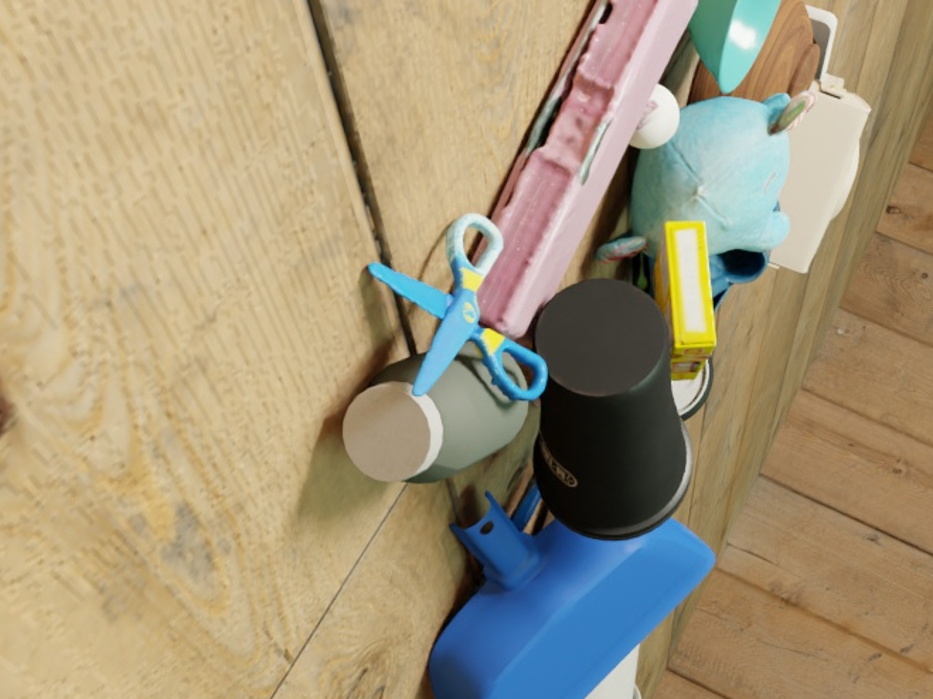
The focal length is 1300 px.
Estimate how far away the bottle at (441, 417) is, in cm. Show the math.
Opposite edges: (344, 414), (527, 412)
Physical size across the line of sight: about 8.7 cm
Size in the image = sqrt((527 - 344)^2 + (414 - 412)^2) = 183 px
Depth = focal length * physical size / size in the image = 1300 * 8.7 / 183 = 61.8 cm
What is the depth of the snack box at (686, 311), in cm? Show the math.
Opposite edges: (676, 221), (692, 378)
Physical size across the line of sight: about 9.9 cm
Size in the image = sqrt((692 - 676)^2 + (378 - 221)^2) = 158 px
Depth = focal length * physical size / size in the image = 1300 * 9.9 / 158 = 81.5 cm
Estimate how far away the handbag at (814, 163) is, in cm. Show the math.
Opposite edges: (838, 78), (796, 272)
Physical size across the line of sight: about 20.6 cm
Size in the image = sqrt((838 - 796)^2 + (272 - 78)^2) = 198 px
Depth = focal length * physical size / size in the image = 1300 * 20.6 / 198 = 135.3 cm
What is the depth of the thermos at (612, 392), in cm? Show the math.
Opposite edges: (610, 278), (613, 540)
Physical size across the line of sight: about 15.7 cm
Size in the image = sqrt((613 - 610)^2 + (540 - 278)^2) = 262 px
Depth = focal length * physical size / size in the image = 1300 * 15.7 / 262 = 77.9 cm
